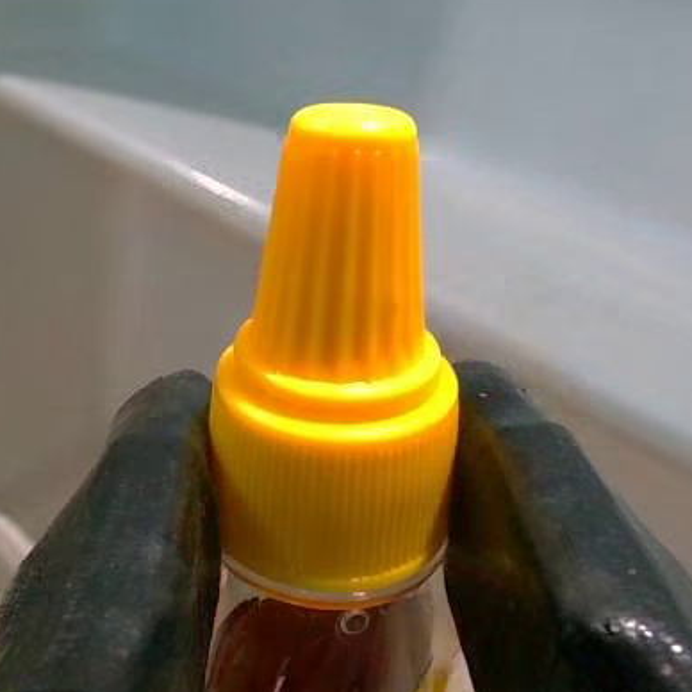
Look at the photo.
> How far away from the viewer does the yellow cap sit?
I'd estimate 2.8 inches.
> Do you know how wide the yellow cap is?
I'd estimate 0.9 inches.
